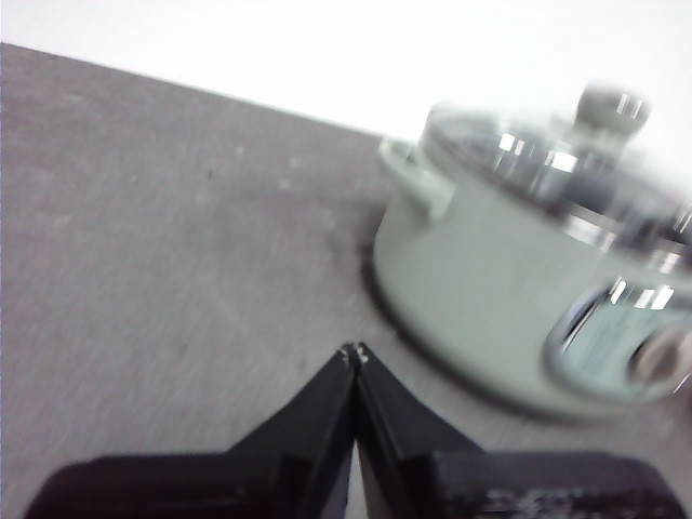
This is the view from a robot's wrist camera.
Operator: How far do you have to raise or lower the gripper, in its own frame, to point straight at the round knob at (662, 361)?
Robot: 8.1 cm down
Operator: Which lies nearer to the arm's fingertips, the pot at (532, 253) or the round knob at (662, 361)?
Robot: The pot
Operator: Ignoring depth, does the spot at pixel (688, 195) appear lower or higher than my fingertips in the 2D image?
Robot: Higher
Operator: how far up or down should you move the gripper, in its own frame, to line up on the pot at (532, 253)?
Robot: 2.2 cm down
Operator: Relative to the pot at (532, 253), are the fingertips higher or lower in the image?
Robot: Lower
